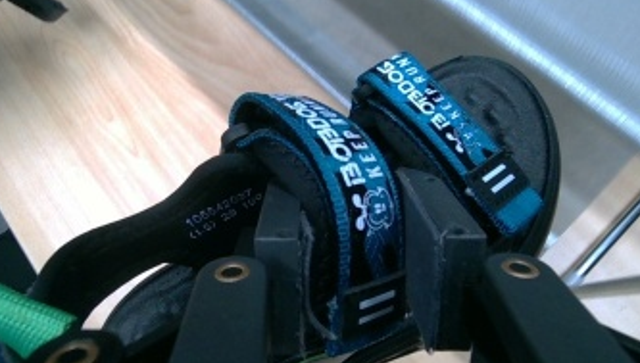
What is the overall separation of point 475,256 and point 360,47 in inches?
14.05

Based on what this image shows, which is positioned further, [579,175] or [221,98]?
[221,98]

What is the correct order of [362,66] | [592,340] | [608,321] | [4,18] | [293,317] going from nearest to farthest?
[592,340] < [293,317] < [608,321] < [362,66] < [4,18]

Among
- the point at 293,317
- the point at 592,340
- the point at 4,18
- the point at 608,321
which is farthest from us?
the point at 4,18

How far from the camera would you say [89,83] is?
41.1 centimetres

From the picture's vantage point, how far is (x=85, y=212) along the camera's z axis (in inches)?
14.42

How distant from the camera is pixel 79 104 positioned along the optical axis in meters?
0.40

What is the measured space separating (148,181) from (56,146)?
103 mm

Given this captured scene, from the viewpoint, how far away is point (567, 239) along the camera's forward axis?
1.076 ft

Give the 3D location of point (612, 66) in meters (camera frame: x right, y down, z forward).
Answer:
(0.119, -0.047, 0.168)

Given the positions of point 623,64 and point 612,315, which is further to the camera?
point 612,315

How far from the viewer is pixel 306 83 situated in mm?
392

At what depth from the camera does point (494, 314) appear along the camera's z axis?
2.53 inches

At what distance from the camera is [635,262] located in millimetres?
321

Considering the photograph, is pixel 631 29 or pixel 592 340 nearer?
pixel 592 340

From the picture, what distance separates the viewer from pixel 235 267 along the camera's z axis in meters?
0.07

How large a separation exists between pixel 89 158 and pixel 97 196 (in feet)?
0.13

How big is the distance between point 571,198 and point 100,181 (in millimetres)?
404

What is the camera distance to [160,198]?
14.39 inches

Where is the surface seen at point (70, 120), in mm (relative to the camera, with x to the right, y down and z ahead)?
(-242, -60, 399)

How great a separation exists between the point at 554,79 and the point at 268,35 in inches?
11.98

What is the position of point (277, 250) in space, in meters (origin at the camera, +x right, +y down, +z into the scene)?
(-0.008, 0.013, 0.076)

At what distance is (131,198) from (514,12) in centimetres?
32.6
